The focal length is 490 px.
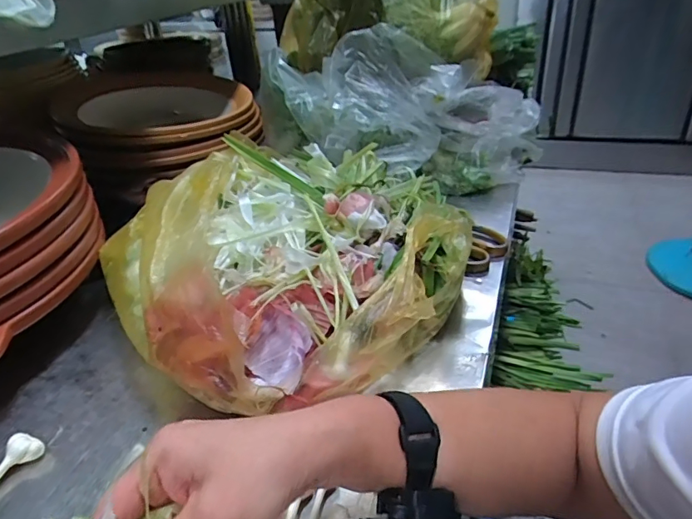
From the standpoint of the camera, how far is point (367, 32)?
0.70 meters

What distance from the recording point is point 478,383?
444 millimetres

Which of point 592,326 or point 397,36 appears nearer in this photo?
point 397,36

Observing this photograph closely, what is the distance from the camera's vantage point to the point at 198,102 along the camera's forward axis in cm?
95.7

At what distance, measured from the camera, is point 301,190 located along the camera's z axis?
560 mm

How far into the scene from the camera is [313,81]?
74.3cm

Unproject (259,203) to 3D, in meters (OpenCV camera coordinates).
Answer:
(-0.092, -0.060, 0.522)

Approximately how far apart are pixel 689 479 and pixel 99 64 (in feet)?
4.17

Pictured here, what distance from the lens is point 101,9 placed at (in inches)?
27.59

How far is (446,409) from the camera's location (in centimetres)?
31.8

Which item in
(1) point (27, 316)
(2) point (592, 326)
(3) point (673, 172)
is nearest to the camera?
(1) point (27, 316)

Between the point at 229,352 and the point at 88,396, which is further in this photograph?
the point at 88,396

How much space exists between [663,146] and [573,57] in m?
0.75

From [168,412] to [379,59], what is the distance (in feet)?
1.80

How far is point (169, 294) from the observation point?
406 mm

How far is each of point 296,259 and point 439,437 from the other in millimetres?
212

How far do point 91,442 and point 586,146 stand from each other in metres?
2.67

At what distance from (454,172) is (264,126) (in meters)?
0.34

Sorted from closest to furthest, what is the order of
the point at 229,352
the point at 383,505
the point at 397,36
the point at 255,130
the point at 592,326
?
the point at 383,505
the point at 229,352
the point at 397,36
the point at 255,130
the point at 592,326

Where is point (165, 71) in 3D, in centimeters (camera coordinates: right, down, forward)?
(-40.6, -42.3, 109.2)

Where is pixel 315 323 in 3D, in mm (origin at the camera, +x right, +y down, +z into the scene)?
(-27, 57, 436)

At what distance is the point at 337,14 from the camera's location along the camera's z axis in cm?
78.3

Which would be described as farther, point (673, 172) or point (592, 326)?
point (673, 172)
